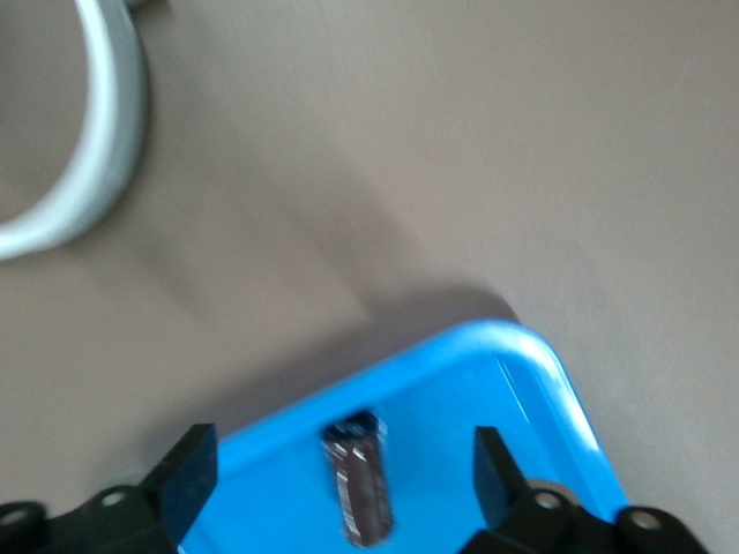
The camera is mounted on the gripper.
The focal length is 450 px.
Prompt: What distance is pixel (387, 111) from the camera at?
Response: That's 205 mm.

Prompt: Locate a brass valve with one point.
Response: No brass valve in view, so I can't say.

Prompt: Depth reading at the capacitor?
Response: That's 224 mm.

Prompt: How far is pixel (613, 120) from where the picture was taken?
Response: I'd say 204 mm.

